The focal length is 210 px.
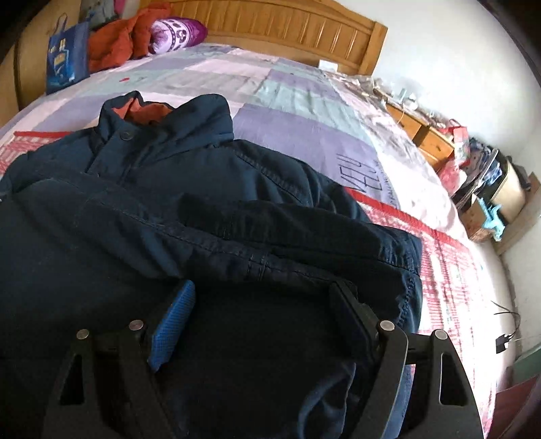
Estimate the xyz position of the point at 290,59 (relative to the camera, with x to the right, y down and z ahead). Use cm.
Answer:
(19.1, -123.8, 114.2)

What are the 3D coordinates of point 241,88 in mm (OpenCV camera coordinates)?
(-61, -381, 472)

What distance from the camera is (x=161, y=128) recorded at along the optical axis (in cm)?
20.1

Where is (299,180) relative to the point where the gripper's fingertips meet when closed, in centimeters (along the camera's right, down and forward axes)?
(3.5, -8.7, 7.7)

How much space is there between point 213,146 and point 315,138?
227mm

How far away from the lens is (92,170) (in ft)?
0.537

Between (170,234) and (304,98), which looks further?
(304,98)

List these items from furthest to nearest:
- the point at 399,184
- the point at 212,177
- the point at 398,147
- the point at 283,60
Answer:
the point at 283,60
the point at 398,147
the point at 399,184
the point at 212,177

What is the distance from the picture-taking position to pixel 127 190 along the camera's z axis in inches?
5.91

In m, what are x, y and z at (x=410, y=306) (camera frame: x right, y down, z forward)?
(0.095, 0.050, 0.105)

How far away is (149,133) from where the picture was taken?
0.671 ft

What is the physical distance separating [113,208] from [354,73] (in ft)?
5.657

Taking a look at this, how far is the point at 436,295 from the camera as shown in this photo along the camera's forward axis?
202mm

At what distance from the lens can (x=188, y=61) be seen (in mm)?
669

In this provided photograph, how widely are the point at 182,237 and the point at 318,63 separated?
1.650 m

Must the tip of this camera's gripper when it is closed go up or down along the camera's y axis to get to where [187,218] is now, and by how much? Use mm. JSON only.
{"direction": "up", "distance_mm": 44}

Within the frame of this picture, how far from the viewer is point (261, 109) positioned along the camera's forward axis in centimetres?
39.6

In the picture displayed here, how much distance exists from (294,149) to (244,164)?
0.149 meters

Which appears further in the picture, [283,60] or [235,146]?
[283,60]

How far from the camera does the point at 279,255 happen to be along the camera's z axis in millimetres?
124

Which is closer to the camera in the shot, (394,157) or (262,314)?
(262,314)

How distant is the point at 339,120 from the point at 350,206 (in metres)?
0.401

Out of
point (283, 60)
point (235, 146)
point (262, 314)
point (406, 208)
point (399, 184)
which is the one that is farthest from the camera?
point (283, 60)

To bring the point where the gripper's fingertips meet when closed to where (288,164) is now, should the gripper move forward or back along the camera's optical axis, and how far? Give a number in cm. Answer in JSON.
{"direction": "forward", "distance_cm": 8.6}

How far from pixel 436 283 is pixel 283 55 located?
162.8 cm

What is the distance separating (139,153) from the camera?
0.610 ft

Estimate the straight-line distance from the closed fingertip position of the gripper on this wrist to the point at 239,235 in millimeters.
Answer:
37
